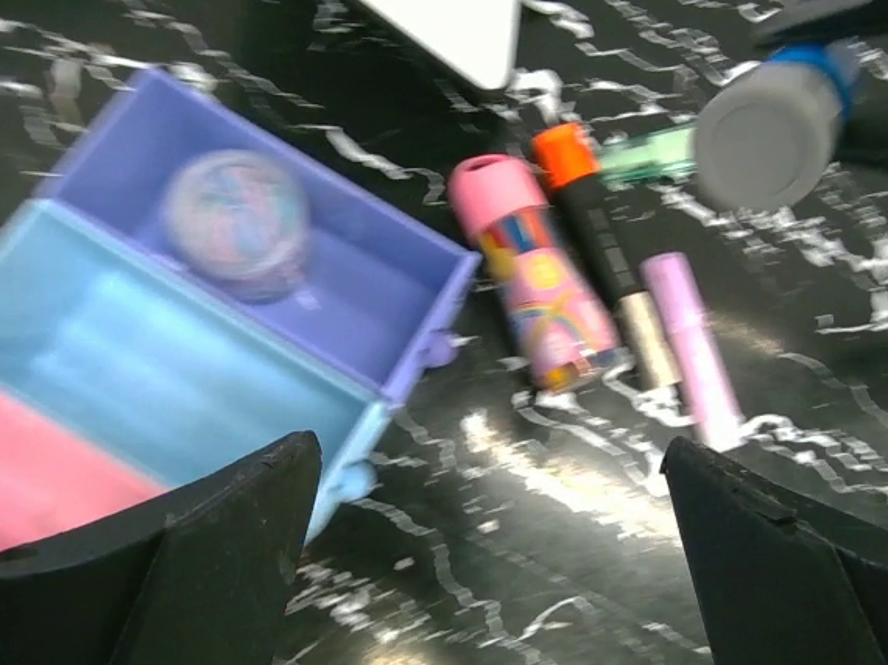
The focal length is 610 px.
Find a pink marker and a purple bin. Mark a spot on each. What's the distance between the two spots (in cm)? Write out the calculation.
Pink marker: pixel (670, 279), depth ≈ 34.5 cm
Purple bin: pixel (385, 281), depth ≈ 33.4 cm
Gap in the image plane ≈ 16.0 cm
Depth gap = 34.5 - 33.4 = 1.1 cm
Straight-line distance = √(gap in the image plane² + depth gap²) = √(16.0² + 1.1²) = 16.0 cm
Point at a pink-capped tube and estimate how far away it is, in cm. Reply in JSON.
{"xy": [563, 326], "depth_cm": 30.3}
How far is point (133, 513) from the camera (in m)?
0.09
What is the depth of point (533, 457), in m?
0.34
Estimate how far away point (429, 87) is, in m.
0.36
